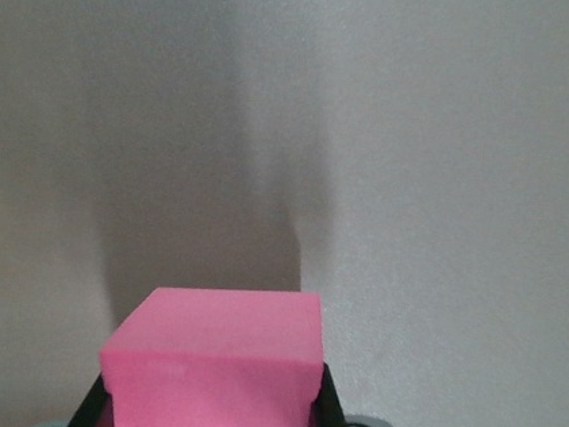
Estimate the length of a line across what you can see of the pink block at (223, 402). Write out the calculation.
Actual span ≈ 5.2 cm
Edge pixels: (114, 402), (311, 402)
Apparent span = 311 − 114 = 197 px
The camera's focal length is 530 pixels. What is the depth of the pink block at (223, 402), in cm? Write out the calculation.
Depth = focal length × actual span ÷ apparent span = 530 × 5.2 ÷ 197 = 14.0 cm
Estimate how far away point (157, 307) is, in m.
0.17
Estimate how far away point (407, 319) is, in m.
0.21
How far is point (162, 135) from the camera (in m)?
0.21
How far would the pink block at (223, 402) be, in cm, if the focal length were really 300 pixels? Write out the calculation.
Depth = focal length × actual span ÷ apparent span = 300 × 5.2 ÷ 197 = 7.9 cm
